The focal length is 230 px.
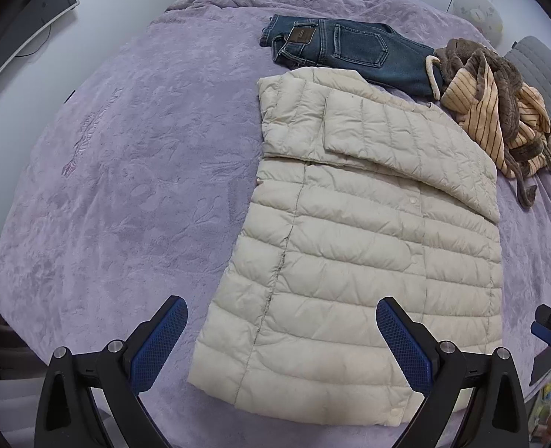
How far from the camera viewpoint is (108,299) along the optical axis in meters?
0.232

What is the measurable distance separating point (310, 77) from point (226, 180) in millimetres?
238

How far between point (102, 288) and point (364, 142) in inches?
16.09

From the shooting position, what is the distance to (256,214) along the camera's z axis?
25.3 cm

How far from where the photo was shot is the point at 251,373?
188 millimetres

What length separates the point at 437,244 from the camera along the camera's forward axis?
0.240 meters

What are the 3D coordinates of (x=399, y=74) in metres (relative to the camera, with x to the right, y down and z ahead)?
(0.274, -0.337, 0.374)

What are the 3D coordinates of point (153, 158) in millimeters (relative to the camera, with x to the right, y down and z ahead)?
(-191, -104, 310)

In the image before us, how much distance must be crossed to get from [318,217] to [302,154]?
0.086 m

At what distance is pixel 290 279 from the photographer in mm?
222

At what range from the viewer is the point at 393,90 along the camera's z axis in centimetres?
39.4

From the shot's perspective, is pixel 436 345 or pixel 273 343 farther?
pixel 273 343

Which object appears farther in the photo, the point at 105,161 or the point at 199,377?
the point at 105,161

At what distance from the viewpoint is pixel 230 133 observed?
326 millimetres

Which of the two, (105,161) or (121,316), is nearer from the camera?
(121,316)

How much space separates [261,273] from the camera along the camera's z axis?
22.7cm

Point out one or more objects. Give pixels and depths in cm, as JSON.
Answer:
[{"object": "cream quilted puffer jacket", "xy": [352, 238], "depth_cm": 23.8}, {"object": "purple bedspread", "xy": [131, 182], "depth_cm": 29.4}]

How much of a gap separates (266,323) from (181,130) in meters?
0.312
